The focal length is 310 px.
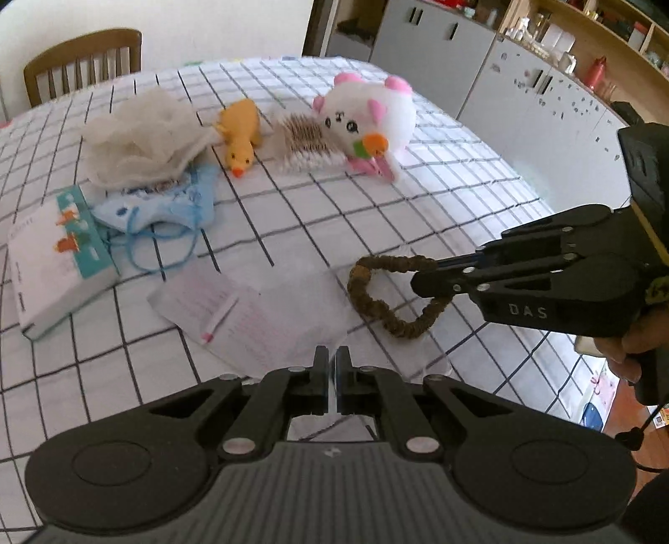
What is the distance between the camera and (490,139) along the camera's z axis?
173.2 cm

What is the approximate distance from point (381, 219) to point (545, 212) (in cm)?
30.4

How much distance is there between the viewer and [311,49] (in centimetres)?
252.4

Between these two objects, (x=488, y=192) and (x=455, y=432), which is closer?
(x=455, y=432)

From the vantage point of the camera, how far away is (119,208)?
202 millimetres

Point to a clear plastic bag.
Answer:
(334, 309)

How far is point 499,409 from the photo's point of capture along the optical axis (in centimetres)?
7.1

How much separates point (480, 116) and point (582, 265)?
2108mm

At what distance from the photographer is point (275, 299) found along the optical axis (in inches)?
8.04

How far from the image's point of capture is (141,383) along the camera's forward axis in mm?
151

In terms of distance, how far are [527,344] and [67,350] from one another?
0.350 meters

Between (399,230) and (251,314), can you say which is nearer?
(251,314)

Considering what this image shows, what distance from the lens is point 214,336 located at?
17.9 centimetres

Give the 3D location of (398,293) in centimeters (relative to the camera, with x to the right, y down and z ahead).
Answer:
(5.0, 1.1, 23.0)

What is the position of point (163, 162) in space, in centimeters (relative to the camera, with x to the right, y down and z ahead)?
(-14.0, -9.7, 22.1)

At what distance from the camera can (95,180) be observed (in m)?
0.220

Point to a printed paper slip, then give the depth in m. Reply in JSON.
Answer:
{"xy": [208, 305], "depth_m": 0.189}

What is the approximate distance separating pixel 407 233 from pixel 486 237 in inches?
3.95

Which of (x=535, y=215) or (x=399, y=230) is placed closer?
(x=399, y=230)
